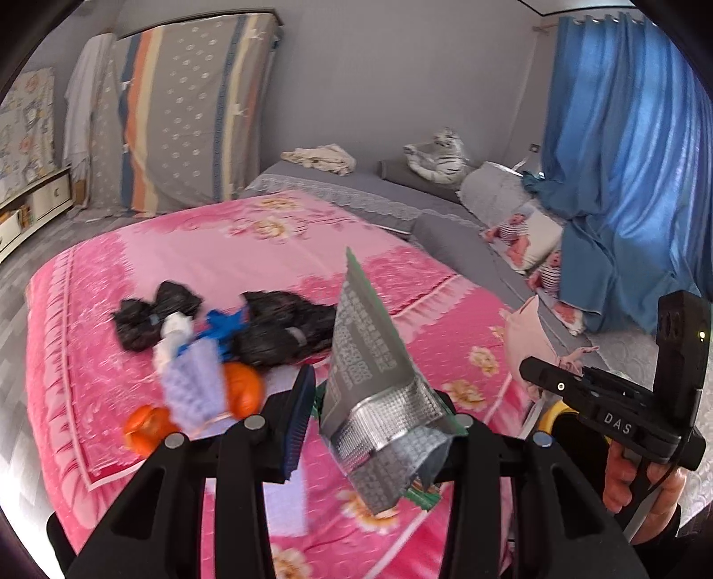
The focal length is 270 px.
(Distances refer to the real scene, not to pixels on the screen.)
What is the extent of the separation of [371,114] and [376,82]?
1.019ft

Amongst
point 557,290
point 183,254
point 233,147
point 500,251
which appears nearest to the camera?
point 183,254

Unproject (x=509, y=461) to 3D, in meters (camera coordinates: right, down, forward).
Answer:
(0.044, 0.046, 0.061)

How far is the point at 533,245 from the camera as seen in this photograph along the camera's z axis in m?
1.138

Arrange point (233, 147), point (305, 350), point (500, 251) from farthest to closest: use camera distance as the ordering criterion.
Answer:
point (233, 147)
point (500, 251)
point (305, 350)

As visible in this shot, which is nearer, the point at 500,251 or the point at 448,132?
the point at 500,251

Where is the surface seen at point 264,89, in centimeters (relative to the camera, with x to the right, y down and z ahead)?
(-69.0, -157.1, 148.3)

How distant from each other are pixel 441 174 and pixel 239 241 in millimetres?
2050

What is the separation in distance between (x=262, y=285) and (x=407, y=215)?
1.290m

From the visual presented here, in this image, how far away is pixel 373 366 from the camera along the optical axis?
0.086 meters

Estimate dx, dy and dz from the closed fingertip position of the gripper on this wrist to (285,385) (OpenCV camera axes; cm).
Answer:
(-6.0, 3.4, 8.5)

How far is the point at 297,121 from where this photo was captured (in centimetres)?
187.1

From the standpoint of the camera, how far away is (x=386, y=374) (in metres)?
0.083

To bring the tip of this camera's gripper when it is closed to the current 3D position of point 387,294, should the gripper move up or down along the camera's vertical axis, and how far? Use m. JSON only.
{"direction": "up", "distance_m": 0.048}

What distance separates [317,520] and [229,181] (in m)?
2.030

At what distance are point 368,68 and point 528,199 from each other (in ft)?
5.319

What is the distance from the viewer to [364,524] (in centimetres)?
15.3

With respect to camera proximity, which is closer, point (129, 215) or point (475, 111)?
point (129, 215)

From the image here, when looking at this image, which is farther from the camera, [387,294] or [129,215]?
[129,215]

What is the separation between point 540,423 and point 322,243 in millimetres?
494

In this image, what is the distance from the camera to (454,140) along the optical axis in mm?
1826

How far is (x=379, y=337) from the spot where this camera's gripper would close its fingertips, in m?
0.048

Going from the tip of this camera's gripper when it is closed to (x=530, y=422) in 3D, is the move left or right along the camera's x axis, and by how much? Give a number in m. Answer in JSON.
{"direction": "right", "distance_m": 0.117}

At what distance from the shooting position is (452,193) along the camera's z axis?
210.5cm

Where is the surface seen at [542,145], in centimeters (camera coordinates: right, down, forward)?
(135.2, -115.3, 142.3)

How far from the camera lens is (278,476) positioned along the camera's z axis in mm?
62

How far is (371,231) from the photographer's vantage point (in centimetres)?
59.7
